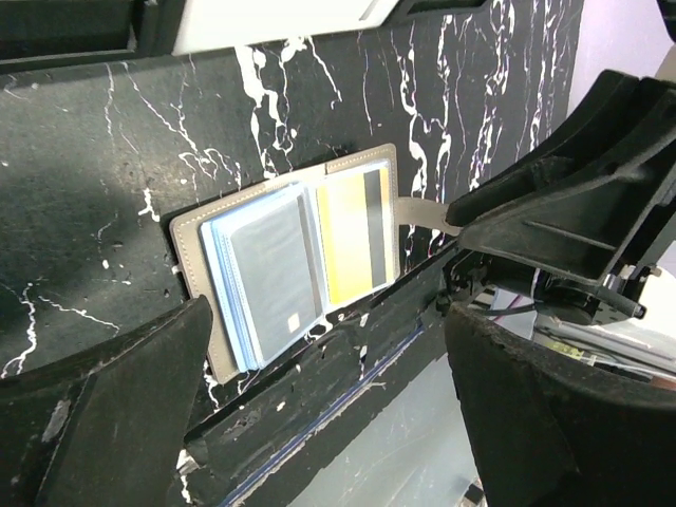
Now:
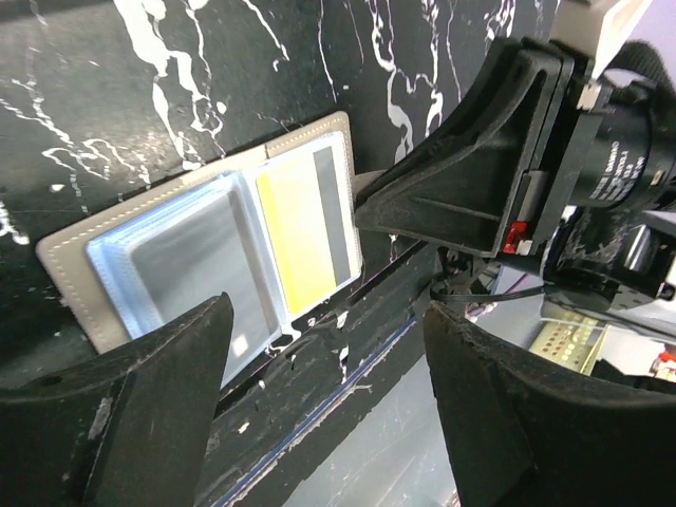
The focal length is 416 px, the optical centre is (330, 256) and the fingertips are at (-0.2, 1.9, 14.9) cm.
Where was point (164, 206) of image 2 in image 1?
[252, 203]
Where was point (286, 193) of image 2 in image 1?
[336, 203]
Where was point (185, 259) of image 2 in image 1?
[265, 245]
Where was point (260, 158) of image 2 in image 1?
[321, 174]
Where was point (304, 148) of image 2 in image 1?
[357, 169]
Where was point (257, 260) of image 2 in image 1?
[311, 254]
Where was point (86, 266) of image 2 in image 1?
[198, 242]
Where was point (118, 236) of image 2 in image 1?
[221, 221]
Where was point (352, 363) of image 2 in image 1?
[369, 362]
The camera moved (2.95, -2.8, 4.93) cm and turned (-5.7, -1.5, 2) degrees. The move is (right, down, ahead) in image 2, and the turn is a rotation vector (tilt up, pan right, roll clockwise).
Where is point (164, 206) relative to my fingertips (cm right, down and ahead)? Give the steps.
Same point in image 1: (252, 203)
Lens distortion: small
Corrected for the turn = (252, 203) rotated by (5.7, 1.5, -2) degrees = (259, 163)
Disparity in x = 259 − 164 = 95 px
Pixels from centre = 259 − 330 = -71 px
Depth = (focal length × move right − pixels from centre × move ahead) ÷ disparity = (416 × 2.95 − (-71) × 4.93) ÷ 95 = (1227.2 − (-350.03)) ÷ 95 = 1577.23 ÷ 95 = 16.6 cm
Right of the camera = (x − centre x) × depth ÷ focal length = (164 − 330) × 16.6 ÷ 416 = -6.6 cm
Down from the camera = (y − centre y) × depth ÷ focal length = (206 − 256) × 16.6 ÷ 416 = -2.0 cm
Offset = (right, down, depth) − fingertips = (-6.6, -2.0, 16.6) − (-0.2, 1.9, 14.9) = (-6.4, -3.9, 1.7) cm
Between the fingers? no
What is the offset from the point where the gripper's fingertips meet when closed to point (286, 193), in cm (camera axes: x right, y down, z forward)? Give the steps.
Same point in image 1: (336, 203)
Lens distortion: small
Corrected for the turn = (336, 203) rotated by (5.7, 1.5, -2) degrees = (344, 160)
Disparity in x = 344 − 286 = 58 px
Pixels from centre = 344 − 330 = 14 px
Depth = (focal length × move right − pixels from centre × move ahead) ÷ disparity = (416 × 2.95 − 14 × 4.93) ÷ 58 = (1227.2 − 69.02) ÷ 58 = 1158.18 ÷ 58 = 20.0 cm
Right of the camera = (x − centre x) × depth ÷ focal length = (286 − 330) × 20.0 ÷ 416 = -2.1 cm
Down from the camera = (y − centre y) × depth ÷ focal length = (193 − 256) × 20.0 ÷ 416 = -3.0 cm
Offset = (right, down, depth) − fingertips = (-2.1, -3.0, 20.0) − (-0.2, 1.9, 14.9) = (-1.9, -4.9, 5.1) cm
Between the fingers? no
